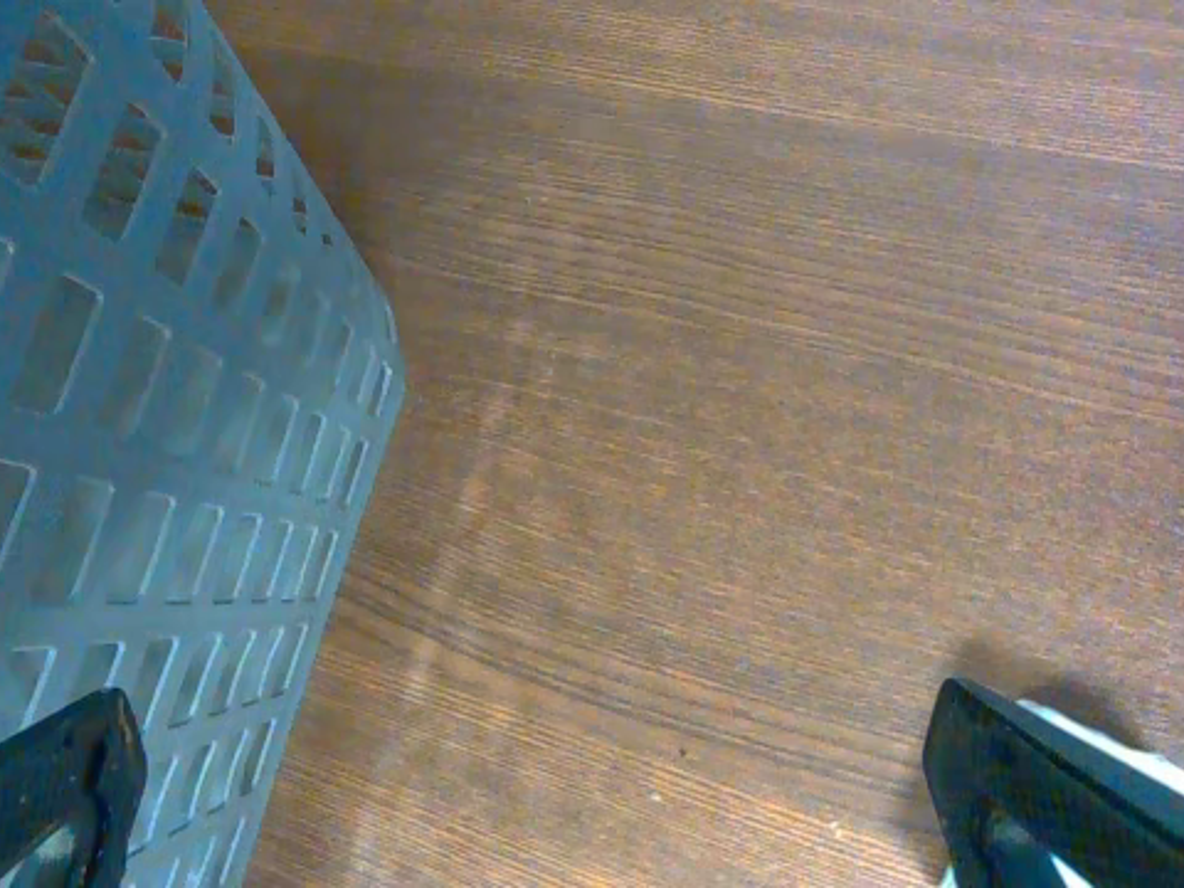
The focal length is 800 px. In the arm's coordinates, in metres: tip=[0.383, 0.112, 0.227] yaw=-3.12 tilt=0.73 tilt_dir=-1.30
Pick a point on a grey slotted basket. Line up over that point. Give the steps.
Grey slotted basket: at (75, 356)
Spot straight below the gripper: (669, 673)
Gap right in the image ≈ -0.100 m
Gap up in the image ≈ 0.064 m
Image right, in the arm's axes = (cos(yaw), sin(yaw)) = (cos(-3.12), sin(-3.12)) = (-1.000, -0.022)
Image up, in the arm's axes = (-sin(yaw), cos(yaw)) = (0.022, -1.000)
Move = gap right · image right + gap up · image up = -0.100 · (-1.000, -0.022) + 0.064 · (0.022, -1.000) = (0.101, -0.062) m
New position = tip + move = (0.383, 0.112) + (0.101, -0.062) = (0.484, 0.050) m
Length of the move = √(0.101² + (-0.062)²) = 0.119 m
Lined up before moving (within 0.02 m)? 0.119 ≥ 0.02, so no
